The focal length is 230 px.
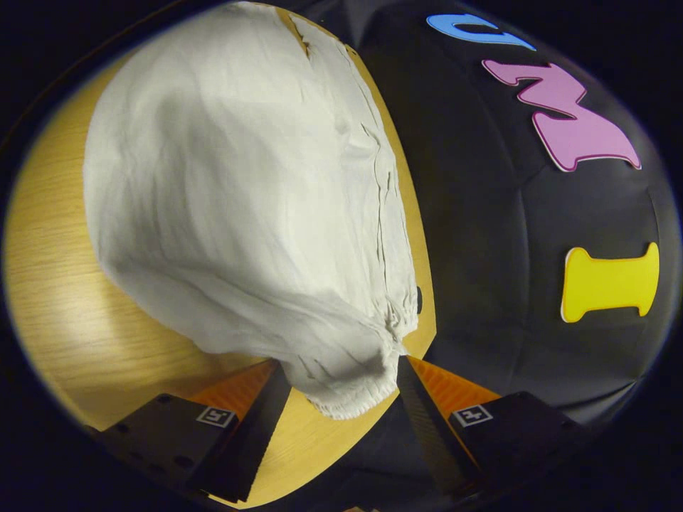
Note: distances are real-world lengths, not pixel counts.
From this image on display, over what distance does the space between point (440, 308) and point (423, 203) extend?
32.5 centimetres

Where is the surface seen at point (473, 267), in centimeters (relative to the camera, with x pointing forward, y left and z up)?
(48.6, -31.9, -2.8)

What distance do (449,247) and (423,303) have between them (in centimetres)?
16.8

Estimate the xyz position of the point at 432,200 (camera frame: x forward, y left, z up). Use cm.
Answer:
(52.1, -22.7, 15.9)

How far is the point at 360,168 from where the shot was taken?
299 mm

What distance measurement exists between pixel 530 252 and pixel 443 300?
27.5 centimetres

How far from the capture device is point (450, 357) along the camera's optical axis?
561 mm

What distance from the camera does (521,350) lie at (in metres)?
0.416

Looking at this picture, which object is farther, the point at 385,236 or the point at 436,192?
the point at 436,192

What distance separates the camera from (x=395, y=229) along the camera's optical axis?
1.179ft

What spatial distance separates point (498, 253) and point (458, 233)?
0.375 ft

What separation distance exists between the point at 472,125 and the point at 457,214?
26.3 cm

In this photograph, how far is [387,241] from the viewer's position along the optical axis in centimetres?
32.6

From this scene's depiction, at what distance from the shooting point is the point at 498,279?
45.5 centimetres

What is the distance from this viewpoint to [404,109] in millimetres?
484

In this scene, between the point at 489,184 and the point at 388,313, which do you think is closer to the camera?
the point at 388,313

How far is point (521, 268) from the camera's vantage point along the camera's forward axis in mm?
410

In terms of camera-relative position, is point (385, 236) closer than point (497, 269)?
Yes

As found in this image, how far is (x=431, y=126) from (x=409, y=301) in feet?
1.579

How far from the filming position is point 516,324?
0.430 metres

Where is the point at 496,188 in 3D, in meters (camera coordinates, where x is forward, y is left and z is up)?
(0.409, -0.352, 0.176)
